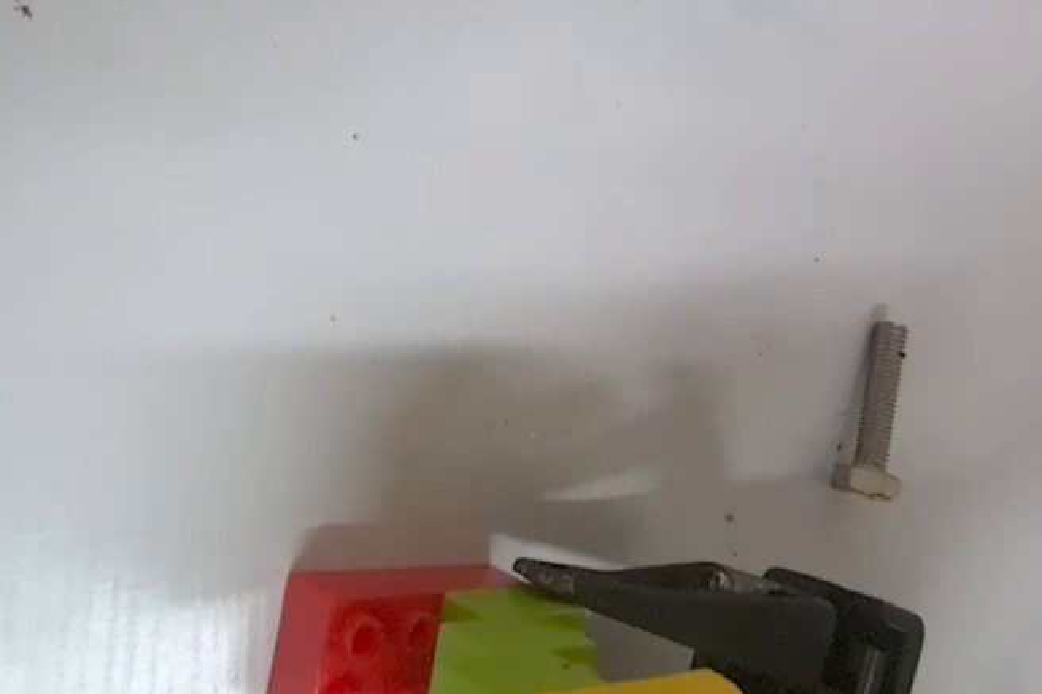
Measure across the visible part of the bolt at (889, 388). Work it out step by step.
Physical span ≈ 6.2 cm
Opposite edges: (863, 495), (905, 329)
Apparent span = √((905 − 863)² + (495 − 329)²) = 171 px
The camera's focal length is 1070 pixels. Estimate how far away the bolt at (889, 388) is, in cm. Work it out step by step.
Distance from the camera = focal length × physical span / apparent span = 1070 × 6.2 / 171 = 38.8 cm
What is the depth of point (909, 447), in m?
0.45
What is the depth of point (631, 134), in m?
0.31
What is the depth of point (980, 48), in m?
0.46
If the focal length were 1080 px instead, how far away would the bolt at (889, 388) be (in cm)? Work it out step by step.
Distance from the camera = focal length × physical span / apparent span = 1080 × 6.2 / 171 = 39.2 cm
